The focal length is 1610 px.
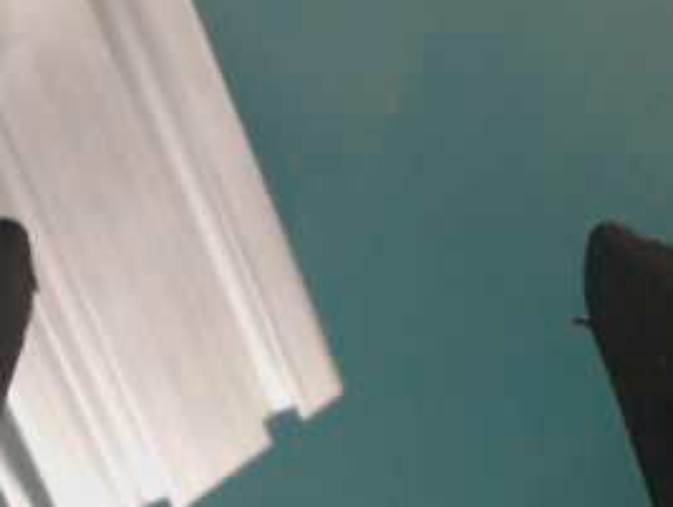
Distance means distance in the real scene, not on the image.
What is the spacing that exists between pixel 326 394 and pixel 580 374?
0.329 feet

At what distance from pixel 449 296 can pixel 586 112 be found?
0.190ft

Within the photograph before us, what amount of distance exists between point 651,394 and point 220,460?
0.463 ft

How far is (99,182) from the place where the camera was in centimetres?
26.2

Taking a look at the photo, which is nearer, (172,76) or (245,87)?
(172,76)

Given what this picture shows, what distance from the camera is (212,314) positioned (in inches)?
10.92

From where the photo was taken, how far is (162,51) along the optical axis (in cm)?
26.7

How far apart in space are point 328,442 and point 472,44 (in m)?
0.091

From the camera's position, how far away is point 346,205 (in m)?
0.328

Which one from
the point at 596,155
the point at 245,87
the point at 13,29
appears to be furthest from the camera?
the point at 596,155

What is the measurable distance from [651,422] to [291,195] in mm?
175

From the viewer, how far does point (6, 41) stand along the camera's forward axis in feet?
0.818

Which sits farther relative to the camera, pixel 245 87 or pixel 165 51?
pixel 245 87

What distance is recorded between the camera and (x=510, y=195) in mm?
356

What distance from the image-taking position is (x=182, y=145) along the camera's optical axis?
0.271 m

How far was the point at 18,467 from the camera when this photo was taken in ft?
0.870

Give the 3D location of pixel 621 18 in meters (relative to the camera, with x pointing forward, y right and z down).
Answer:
(0.375, 0.067, -0.055)

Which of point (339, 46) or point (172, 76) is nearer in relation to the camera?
point (172, 76)

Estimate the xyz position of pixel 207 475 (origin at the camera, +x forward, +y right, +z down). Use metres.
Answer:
(0.279, -0.022, 0.038)

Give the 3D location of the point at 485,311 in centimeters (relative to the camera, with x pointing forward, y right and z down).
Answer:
(35.4, 3.3, 1.3)

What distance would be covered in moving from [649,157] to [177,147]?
0.152 meters

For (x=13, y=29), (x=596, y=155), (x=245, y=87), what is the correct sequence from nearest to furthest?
(x=13, y=29) < (x=245, y=87) < (x=596, y=155)

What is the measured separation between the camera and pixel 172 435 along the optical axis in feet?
0.900
